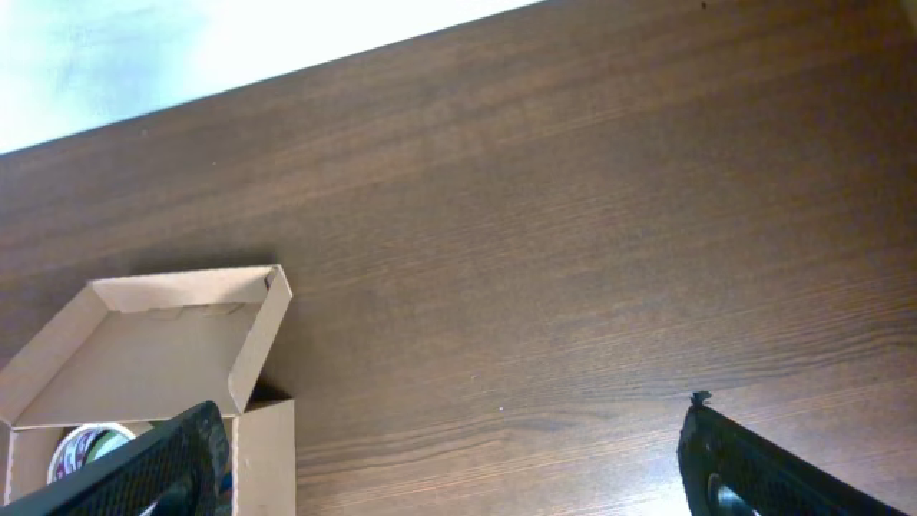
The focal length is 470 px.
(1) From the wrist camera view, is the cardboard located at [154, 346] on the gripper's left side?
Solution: Yes.
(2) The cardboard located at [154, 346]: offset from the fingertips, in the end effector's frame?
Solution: 0.275 m left; 0.178 m down; 0.274 m forward.
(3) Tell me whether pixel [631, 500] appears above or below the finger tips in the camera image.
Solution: Below.
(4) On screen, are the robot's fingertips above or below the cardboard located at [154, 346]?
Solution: Below.
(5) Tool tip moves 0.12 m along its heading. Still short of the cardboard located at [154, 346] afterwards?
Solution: Yes.
